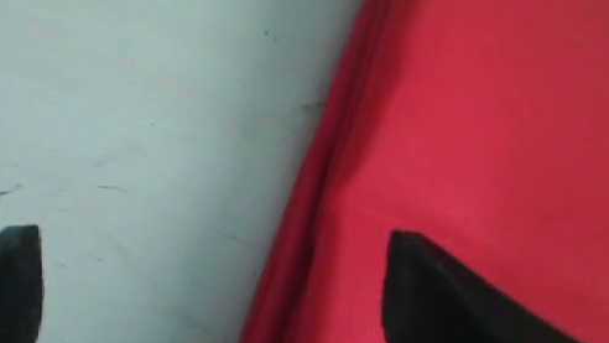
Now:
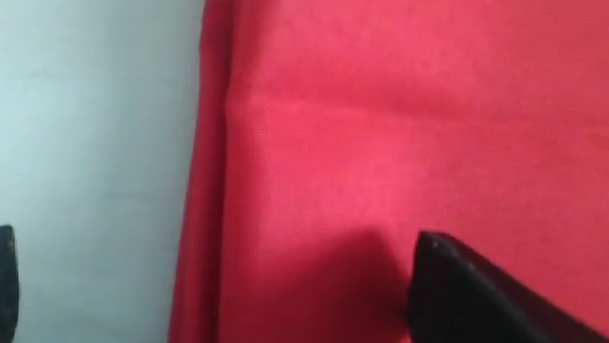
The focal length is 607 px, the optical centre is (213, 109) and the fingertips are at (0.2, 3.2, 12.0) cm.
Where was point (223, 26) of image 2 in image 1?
[328, 144]
